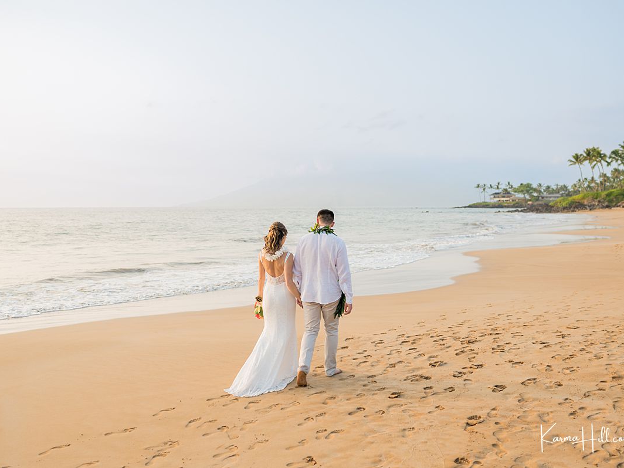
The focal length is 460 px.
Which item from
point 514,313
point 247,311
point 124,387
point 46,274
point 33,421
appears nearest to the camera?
point 33,421

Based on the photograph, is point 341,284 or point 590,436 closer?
point 590,436

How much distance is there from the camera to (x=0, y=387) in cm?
582

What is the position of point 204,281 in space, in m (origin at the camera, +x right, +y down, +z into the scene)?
(-3.60, 1.60, 15.16)

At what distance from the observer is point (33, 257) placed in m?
22.7

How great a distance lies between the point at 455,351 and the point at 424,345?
519 mm

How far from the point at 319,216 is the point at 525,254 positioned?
57.5 ft

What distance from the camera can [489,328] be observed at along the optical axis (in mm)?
7393

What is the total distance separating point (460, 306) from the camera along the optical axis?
9.94m

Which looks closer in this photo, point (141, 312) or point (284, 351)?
point (284, 351)

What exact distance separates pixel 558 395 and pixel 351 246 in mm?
24568

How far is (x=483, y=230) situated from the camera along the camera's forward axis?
42360mm

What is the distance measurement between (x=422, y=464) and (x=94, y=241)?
3384 cm

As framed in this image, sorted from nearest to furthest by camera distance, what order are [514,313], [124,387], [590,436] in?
[590,436] < [124,387] < [514,313]

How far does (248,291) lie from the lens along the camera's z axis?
1348 cm

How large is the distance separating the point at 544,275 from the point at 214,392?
12107mm

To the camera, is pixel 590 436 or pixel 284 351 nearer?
pixel 590 436

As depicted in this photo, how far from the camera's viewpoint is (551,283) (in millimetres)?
12559

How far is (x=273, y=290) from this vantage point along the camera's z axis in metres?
5.32

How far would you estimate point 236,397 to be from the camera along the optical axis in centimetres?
506

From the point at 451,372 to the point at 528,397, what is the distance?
1.03 metres

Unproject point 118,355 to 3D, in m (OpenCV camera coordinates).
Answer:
(-3.02, 1.90, 7.06)

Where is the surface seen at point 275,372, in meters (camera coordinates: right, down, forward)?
(-0.43, 1.60, 5.26)
